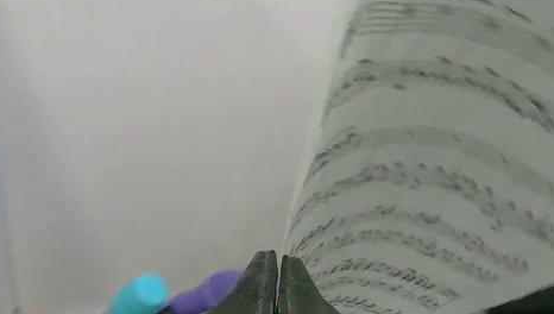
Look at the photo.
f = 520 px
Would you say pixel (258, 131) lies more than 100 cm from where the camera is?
No.
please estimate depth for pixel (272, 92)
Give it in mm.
814 mm.
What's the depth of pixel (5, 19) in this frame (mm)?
696 mm.
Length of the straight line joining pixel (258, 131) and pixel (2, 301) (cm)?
53.1 cm.
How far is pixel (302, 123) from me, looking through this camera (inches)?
33.3 in.
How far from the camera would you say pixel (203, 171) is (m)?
0.848 m.
